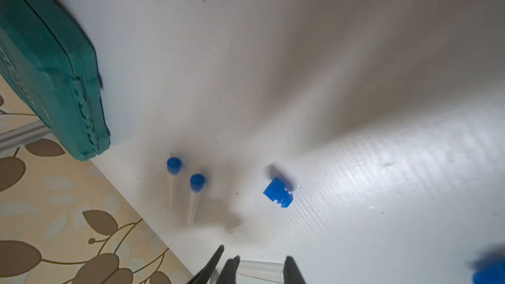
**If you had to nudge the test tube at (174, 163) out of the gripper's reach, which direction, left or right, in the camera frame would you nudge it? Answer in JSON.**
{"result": "left"}

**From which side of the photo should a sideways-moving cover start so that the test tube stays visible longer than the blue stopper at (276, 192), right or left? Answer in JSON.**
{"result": "right"}

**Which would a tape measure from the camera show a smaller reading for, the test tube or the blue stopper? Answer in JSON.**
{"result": "the blue stopper"}

